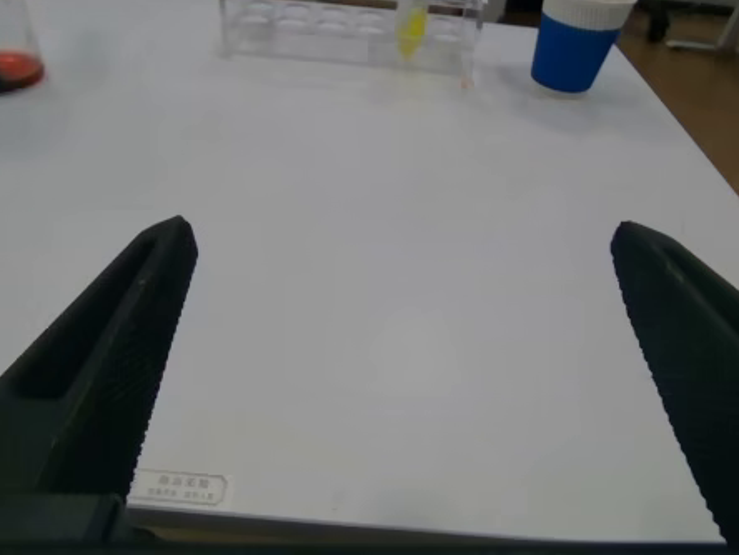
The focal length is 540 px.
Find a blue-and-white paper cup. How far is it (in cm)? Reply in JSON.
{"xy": [588, 5], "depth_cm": 44.4}
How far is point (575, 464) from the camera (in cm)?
24.3
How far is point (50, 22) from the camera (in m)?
0.535
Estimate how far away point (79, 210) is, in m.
0.336
